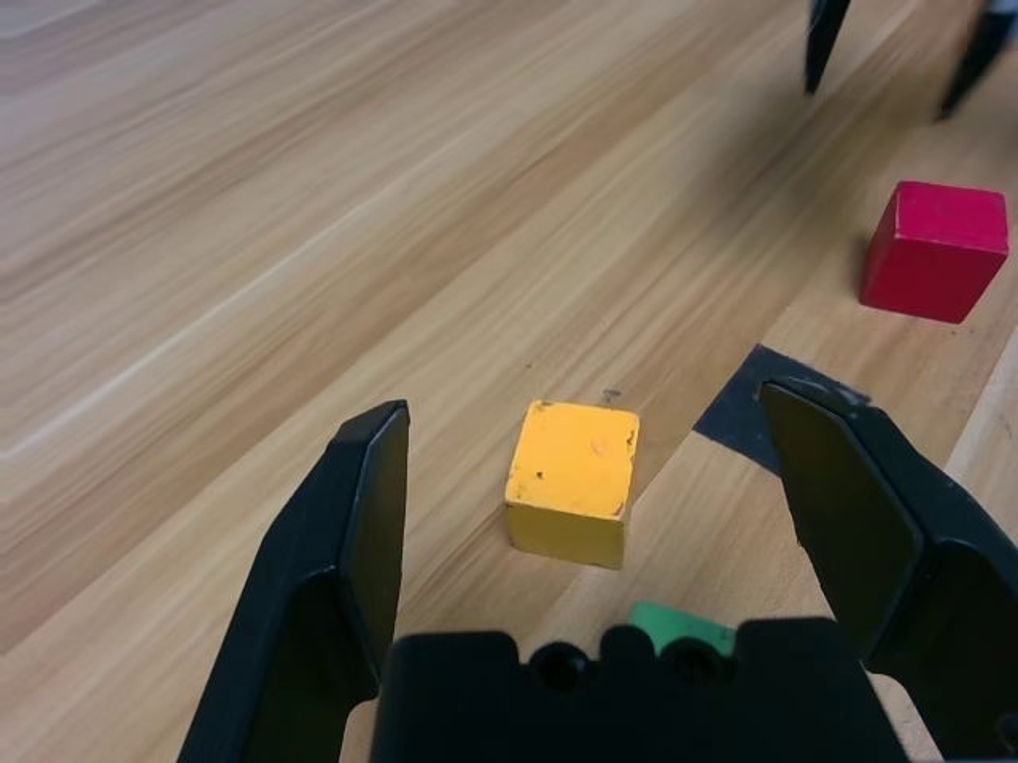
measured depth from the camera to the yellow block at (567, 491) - 7.4 inches
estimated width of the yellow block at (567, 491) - 1.4 inches
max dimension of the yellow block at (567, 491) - 2.0 inches
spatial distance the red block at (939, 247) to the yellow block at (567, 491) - 6.9 inches
